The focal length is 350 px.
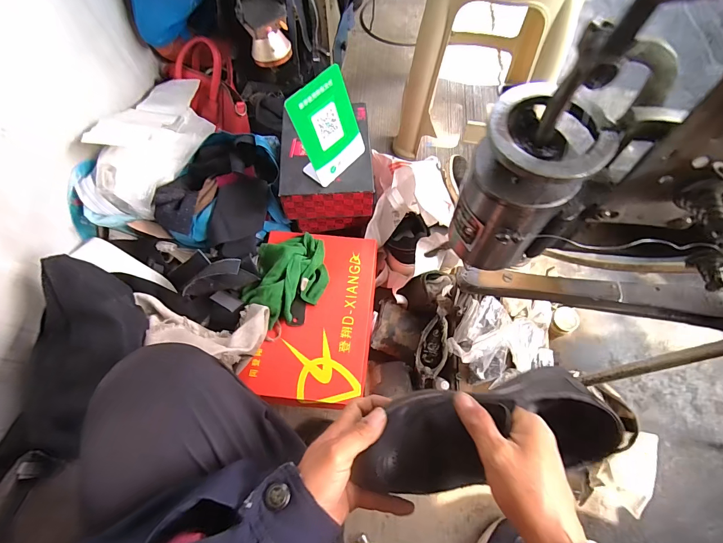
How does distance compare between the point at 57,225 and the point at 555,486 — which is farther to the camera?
the point at 57,225

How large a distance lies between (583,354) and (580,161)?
0.707 m

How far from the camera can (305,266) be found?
2.085ft

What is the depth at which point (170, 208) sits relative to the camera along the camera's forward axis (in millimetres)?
629

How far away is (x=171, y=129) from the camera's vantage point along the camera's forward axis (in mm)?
678

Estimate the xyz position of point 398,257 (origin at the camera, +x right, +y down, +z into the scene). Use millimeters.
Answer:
(79, -31, 766)

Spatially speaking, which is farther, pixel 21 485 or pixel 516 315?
pixel 516 315

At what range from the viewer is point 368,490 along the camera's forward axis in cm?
35.6

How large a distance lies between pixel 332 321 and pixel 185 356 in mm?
311

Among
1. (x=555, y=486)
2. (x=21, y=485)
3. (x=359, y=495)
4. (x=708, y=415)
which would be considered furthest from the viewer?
(x=708, y=415)

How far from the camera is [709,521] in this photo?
61.1cm

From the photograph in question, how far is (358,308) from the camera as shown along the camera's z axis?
25.63 inches

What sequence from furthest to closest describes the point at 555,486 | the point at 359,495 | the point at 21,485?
the point at 21,485
the point at 359,495
the point at 555,486

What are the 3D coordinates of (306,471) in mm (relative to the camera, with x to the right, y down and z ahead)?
(-46, 168, 297)

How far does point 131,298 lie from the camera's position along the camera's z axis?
59.2cm

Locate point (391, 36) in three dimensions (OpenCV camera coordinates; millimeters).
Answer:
(90, -713, 1072)

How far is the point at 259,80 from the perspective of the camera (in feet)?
2.952

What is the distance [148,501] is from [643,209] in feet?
1.324

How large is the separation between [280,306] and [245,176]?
243 mm

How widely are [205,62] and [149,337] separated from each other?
0.632m

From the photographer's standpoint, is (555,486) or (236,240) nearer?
(555,486)

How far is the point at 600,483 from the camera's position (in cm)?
62.4

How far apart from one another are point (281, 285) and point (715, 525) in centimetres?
86.0
